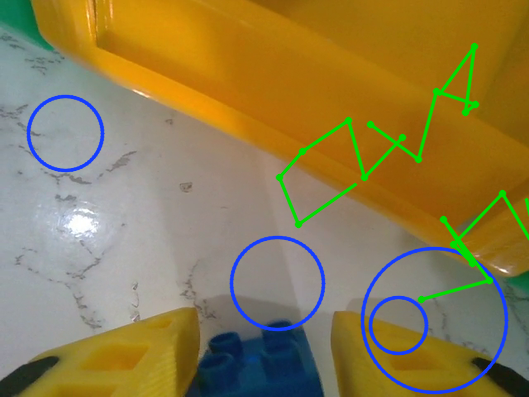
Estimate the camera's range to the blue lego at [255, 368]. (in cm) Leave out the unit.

7.8

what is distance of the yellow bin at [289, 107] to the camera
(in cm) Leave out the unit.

6.6

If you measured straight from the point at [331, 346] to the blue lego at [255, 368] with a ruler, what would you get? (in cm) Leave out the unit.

2.8

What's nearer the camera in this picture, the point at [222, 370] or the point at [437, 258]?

point at [222, 370]

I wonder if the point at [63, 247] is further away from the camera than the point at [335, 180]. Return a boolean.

true

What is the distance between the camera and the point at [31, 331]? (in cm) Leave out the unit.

10.3

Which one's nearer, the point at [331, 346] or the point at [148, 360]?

point at [148, 360]

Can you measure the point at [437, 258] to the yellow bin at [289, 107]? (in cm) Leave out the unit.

7.2

